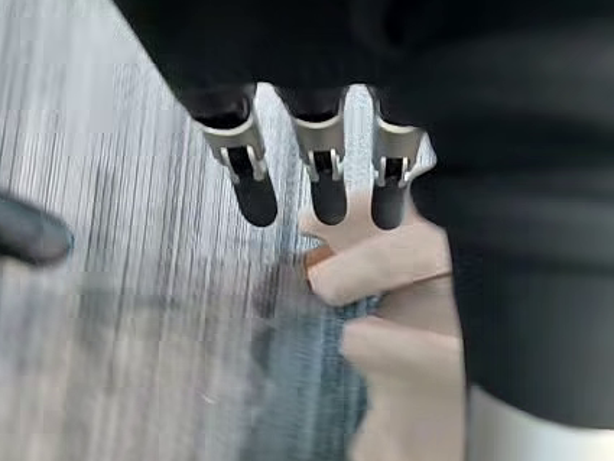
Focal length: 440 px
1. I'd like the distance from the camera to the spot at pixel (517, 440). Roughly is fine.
roughly 6 centimeters
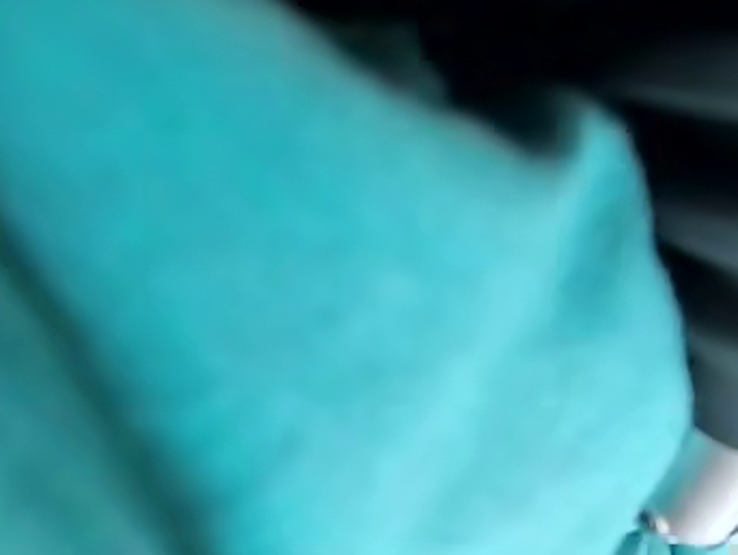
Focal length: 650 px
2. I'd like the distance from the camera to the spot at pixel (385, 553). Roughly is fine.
roughly 6 centimeters
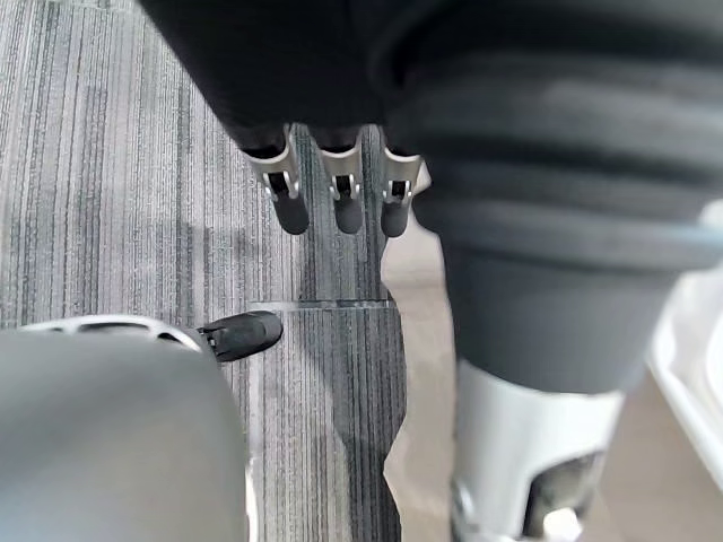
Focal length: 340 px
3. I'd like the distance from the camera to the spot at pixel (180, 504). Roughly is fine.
roughly 13 centimeters
